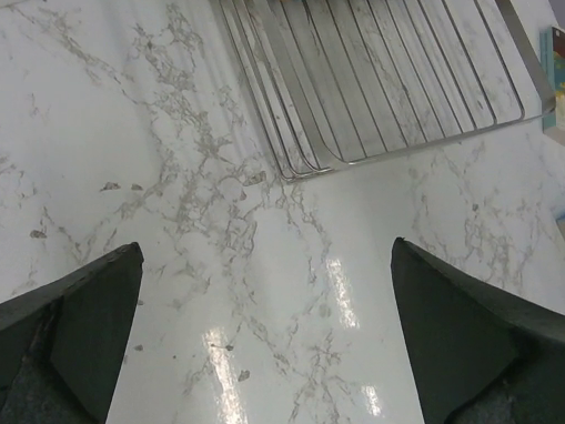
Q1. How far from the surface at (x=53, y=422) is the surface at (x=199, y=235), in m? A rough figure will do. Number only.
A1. 0.27

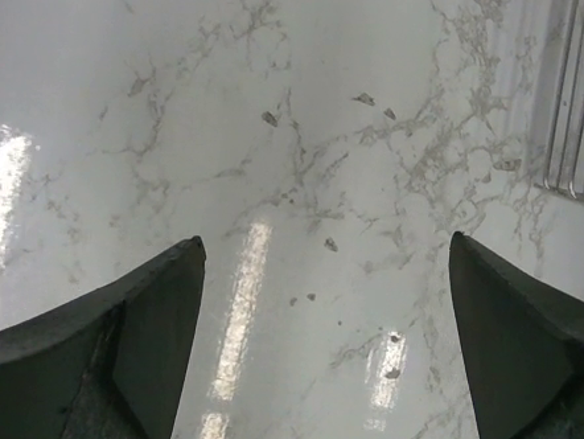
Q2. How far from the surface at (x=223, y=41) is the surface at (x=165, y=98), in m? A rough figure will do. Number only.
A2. 0.04

